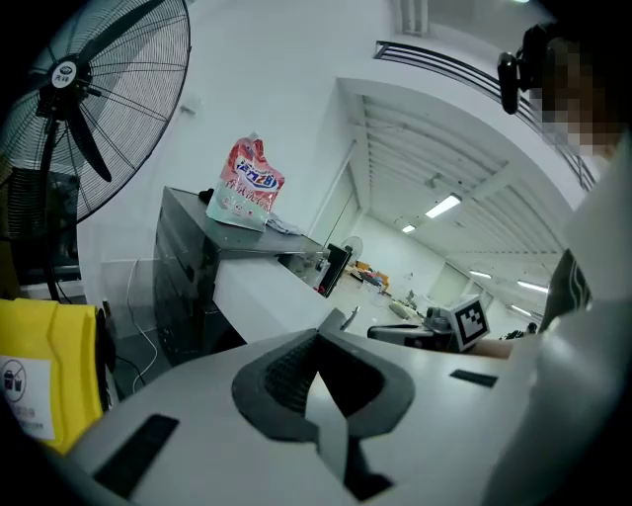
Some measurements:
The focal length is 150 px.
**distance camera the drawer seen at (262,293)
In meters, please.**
0.23 meters.

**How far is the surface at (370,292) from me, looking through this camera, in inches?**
175 inches.

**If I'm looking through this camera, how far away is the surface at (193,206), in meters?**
0.33 meters.

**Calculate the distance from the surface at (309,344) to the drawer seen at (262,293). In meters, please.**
0.16 meters.

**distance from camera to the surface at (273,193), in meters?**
0.43 meters.

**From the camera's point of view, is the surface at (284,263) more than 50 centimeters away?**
No.

